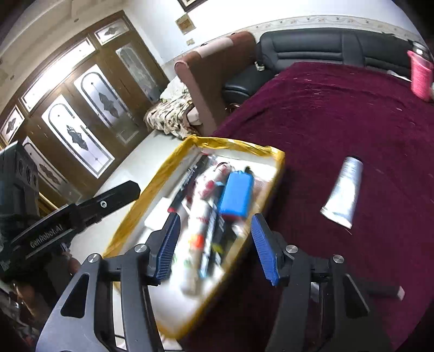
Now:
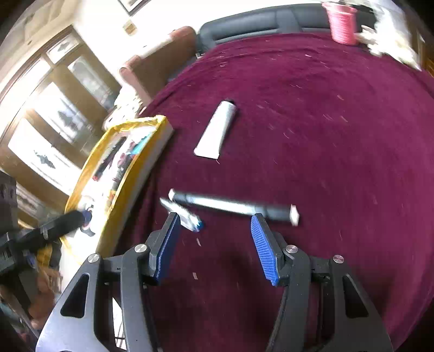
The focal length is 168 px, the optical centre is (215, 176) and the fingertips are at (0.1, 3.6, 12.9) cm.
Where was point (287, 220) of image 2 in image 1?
[396, 295]
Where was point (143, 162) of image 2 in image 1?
[261, 211]
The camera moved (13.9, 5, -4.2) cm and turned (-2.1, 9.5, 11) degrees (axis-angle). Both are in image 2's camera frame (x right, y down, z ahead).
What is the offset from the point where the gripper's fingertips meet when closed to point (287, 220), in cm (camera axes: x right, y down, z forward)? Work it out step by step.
Same point in image 1: (396, 295)
Lens distortion: too large to triangulate
Estimated depth ≈ 13.5 cm
Right of the camera ≈ 6.4 cm
Down from the camera ≈ 3.8 cm
Offset = (right, down, depth) − fingertips = (6.4, 3.8, 13.5) − (0.1, 3.6, 12.9) = (6.3, 0.2, 0.6) cm
Between the fingers? no
